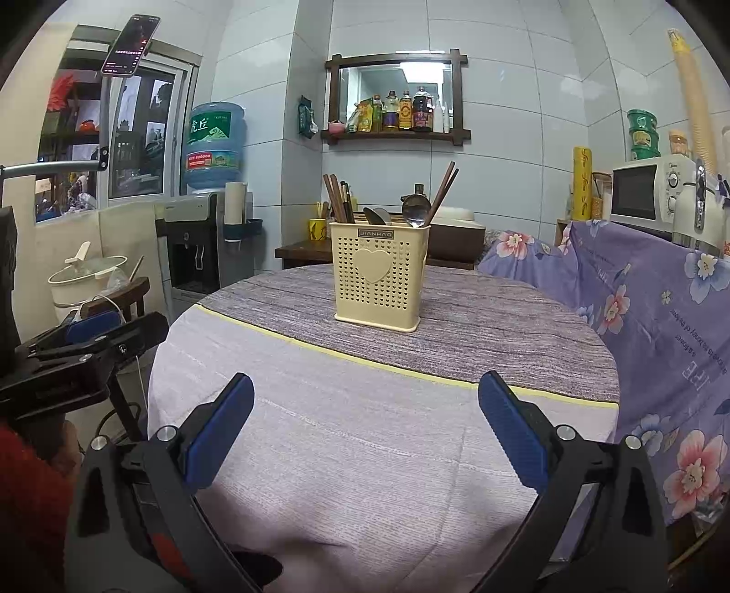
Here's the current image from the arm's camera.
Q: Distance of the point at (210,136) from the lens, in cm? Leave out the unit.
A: 87.9
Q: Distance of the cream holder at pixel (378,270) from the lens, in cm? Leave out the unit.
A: 40.0
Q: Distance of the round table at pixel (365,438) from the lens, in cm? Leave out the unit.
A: 21.6
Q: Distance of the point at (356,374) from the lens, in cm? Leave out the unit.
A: 30.8
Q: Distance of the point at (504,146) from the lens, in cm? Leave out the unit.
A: 114.3
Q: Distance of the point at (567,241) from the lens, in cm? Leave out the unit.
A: 97.4
